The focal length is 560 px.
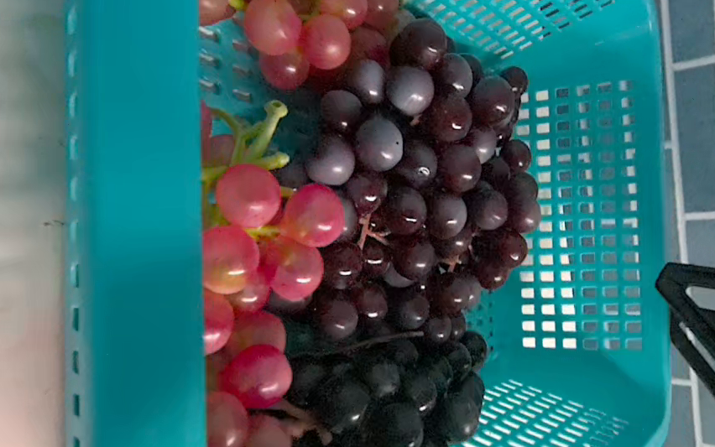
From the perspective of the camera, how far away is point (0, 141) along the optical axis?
0.548 feet

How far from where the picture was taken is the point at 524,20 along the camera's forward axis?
0.32 metres

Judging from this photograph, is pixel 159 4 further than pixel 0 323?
No

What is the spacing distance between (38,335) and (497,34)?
274mm

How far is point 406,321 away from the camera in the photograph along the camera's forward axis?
0.23m

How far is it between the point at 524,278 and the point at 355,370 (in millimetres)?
204

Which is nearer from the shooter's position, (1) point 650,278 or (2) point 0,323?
(2) point 0,323

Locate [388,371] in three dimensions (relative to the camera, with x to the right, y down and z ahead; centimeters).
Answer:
(1.3, 5.2, 21.1)

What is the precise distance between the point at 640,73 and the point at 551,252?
120 millimetres

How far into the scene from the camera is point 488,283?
0.27m

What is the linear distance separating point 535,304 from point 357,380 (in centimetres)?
20.4

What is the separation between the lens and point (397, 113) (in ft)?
0.73

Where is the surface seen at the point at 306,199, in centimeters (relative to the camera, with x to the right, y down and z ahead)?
(-1.4, -0.7, 17.5)

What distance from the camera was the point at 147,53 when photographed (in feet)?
0.28

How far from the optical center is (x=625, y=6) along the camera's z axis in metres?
0.31

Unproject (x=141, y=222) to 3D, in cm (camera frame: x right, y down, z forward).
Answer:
(-2.9, 0.0, 8.2)

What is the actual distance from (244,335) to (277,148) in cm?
6.5

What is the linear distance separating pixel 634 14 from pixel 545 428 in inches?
9.00

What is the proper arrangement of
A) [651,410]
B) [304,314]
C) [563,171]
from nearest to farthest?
[304,314] → [651,410] → [563,171]

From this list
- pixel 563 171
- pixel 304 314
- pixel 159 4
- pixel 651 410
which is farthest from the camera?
pixel 563 171

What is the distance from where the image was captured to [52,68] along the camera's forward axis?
177 millimetres

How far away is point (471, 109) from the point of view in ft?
0.77

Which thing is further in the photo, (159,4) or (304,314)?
(304,314)
